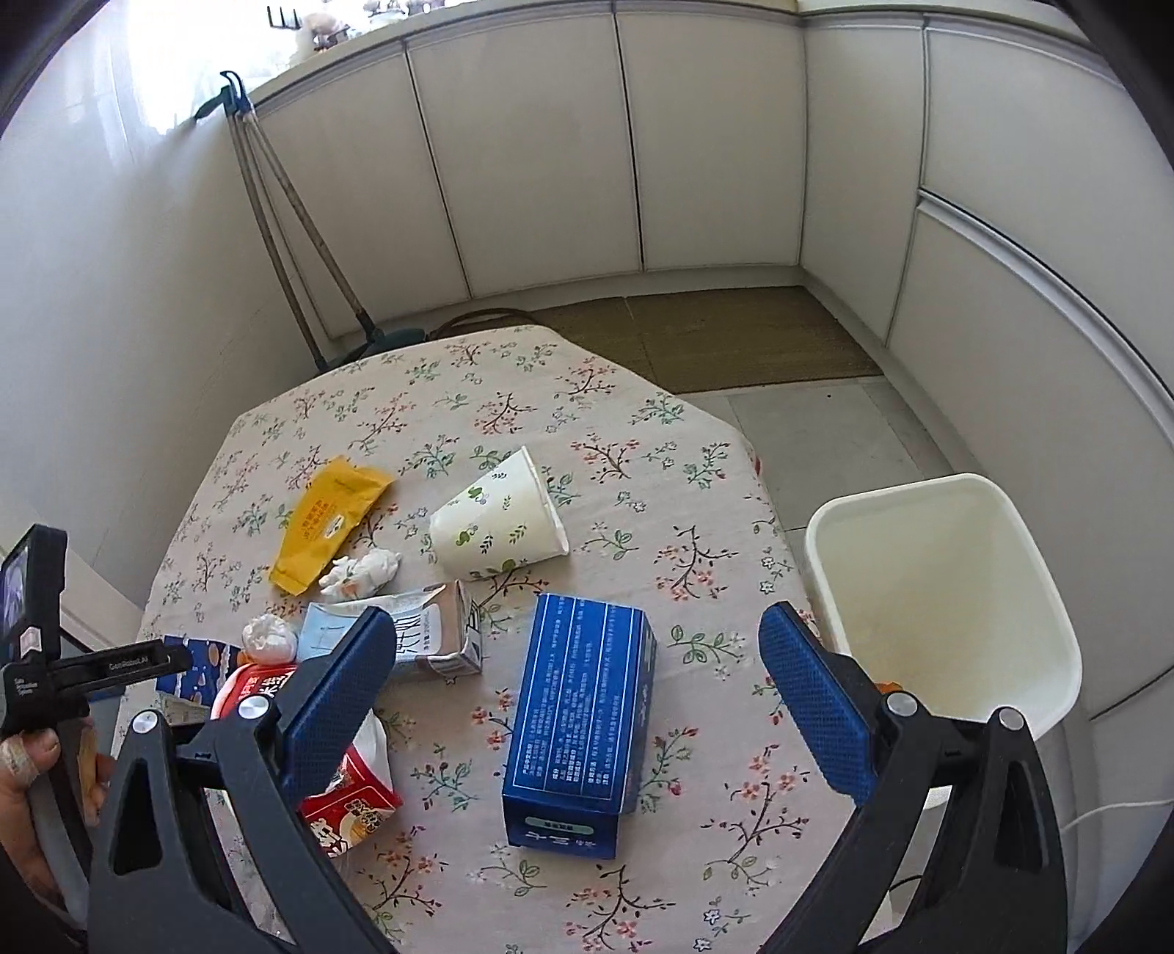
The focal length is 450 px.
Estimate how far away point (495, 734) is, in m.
0.224
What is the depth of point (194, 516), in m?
0.382
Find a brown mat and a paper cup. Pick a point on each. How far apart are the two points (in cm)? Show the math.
Brown mat: pixel (705, 338), depth ≈ 88.9 cm
Paper cup: pixel (500, 525), depth ≈ 27.8 cm
Gap in the image plane ≈ 45.8 cm
Depth gap = 88.9 - 27.8 = 61.1 cm
Straight-line distance = √(gap in the image plane² + depth gap²) = √(45.8² + 61.1²) = 76.4 cm
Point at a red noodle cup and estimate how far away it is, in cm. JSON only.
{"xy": [345, 800], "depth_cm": 15.6}
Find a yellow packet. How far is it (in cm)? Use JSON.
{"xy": [331, 522], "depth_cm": 33.4}
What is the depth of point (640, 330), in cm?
93.5
